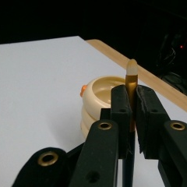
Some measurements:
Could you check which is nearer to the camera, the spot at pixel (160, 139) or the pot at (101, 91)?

Closer: the spot at pixel (160, 139)

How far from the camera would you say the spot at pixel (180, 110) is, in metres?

0.390 metres, roughly.

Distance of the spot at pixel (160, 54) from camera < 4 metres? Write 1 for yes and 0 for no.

1

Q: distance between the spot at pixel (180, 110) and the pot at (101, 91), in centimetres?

21.6 centimetres

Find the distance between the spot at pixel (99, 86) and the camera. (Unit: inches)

11.9 inches or so.

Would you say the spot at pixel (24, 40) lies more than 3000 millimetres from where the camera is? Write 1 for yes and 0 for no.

0

